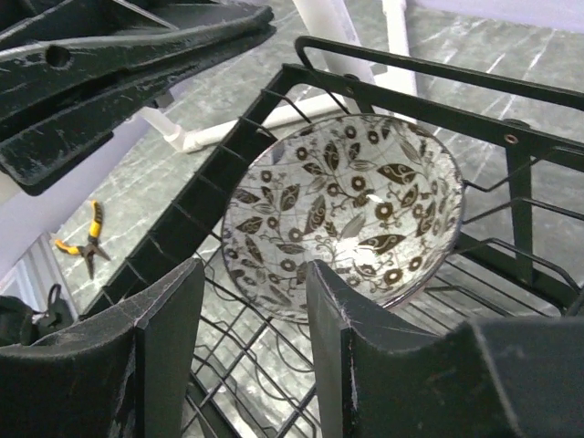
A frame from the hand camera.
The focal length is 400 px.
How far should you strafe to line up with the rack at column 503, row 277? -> right 22.3 centimetres
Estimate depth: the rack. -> 36.7 centimetres
